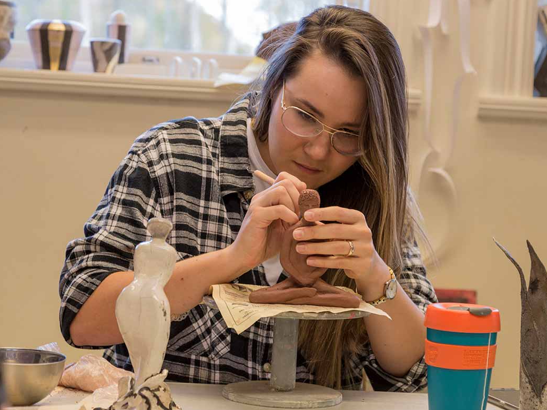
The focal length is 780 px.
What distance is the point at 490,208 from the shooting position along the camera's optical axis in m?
2.52

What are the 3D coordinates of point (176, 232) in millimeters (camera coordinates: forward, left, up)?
(1612, 198, -56)

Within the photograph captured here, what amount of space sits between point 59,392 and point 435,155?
1574mm

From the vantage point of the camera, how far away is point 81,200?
248 centimetres

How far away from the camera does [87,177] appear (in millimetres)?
2470

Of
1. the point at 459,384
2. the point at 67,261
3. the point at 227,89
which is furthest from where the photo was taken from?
the point at 227,89

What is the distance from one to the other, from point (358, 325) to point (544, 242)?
1197 millimetres

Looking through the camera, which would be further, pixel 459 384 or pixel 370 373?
pixel 370 373

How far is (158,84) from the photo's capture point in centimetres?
242

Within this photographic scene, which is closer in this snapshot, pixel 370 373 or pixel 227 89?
pixel 370 373

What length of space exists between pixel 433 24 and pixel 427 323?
1516 millimetres

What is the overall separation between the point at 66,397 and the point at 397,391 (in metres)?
0.67

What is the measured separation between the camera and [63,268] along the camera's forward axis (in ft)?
4.92

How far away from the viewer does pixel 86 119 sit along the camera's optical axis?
245 cm

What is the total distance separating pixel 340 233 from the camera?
4.14 ft

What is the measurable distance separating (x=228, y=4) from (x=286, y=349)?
5.54 ft

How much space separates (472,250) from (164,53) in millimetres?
1217

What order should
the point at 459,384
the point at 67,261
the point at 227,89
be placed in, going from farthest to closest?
the point at 227,89 > the point at 67,261 > the point at 459,384

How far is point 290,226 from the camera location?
1.27 metres

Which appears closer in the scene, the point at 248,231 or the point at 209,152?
the point at 248,231

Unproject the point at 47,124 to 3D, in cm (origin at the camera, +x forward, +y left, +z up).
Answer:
(245, 70, 25)

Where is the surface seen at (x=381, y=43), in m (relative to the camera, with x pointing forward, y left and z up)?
(1.57, -0.22, 0.33)

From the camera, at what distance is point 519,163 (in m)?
2.51
